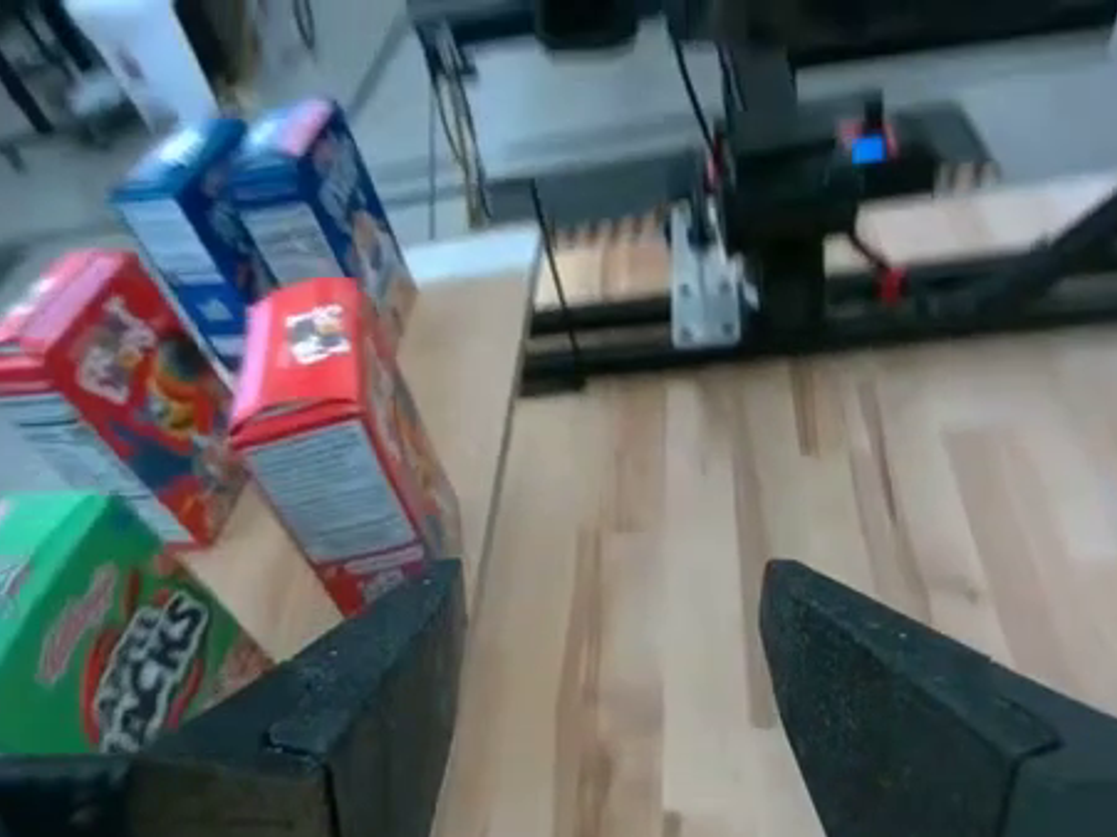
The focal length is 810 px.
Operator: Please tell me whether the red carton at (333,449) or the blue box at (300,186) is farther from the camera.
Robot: The blue box.
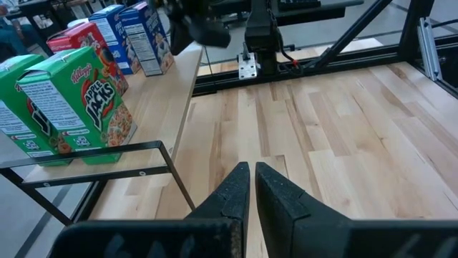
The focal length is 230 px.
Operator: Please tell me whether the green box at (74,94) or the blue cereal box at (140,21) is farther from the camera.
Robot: The blue cereal box.
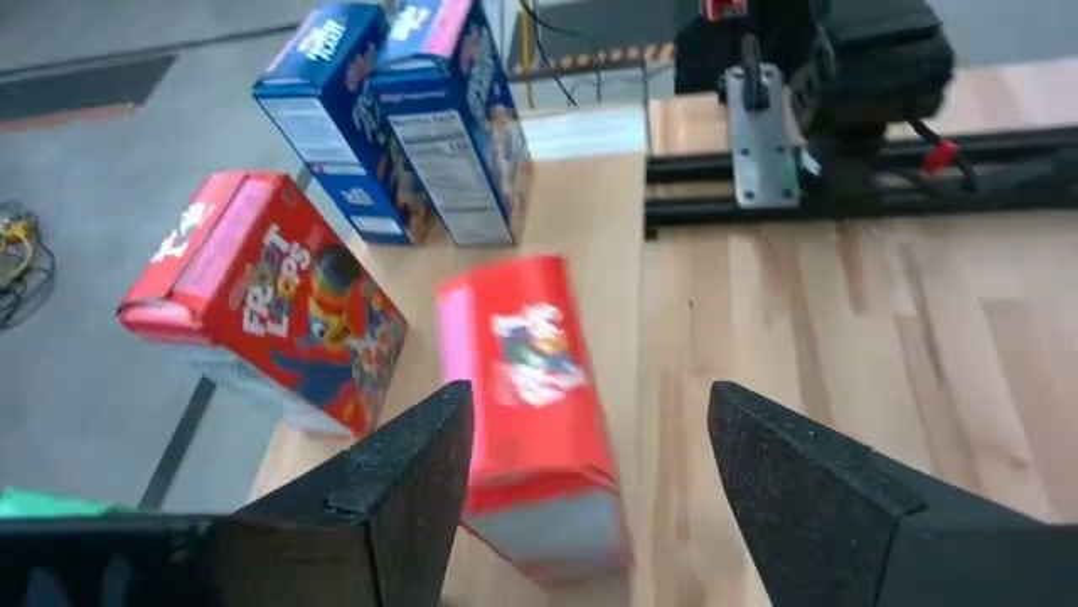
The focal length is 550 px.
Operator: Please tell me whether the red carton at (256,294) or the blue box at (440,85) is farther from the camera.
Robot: The blue box.
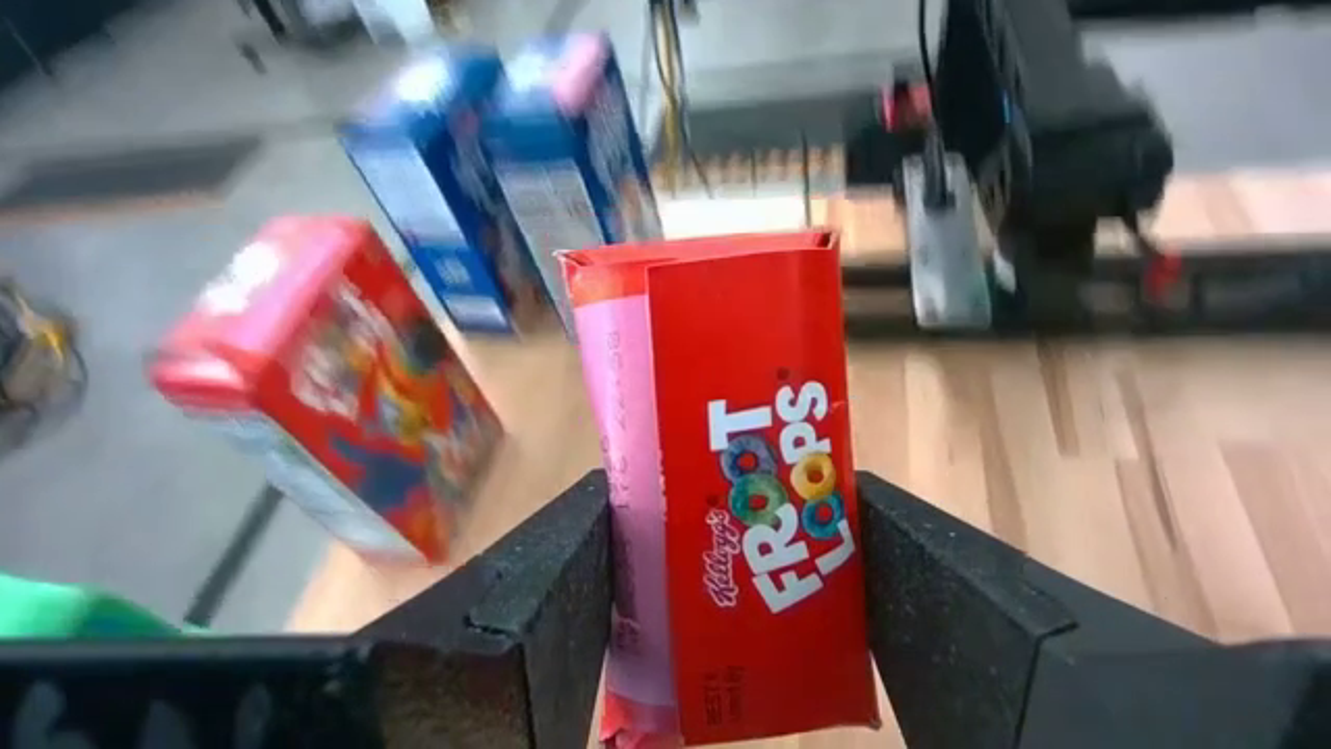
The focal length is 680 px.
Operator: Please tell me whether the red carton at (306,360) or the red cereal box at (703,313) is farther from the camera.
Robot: The red carton.
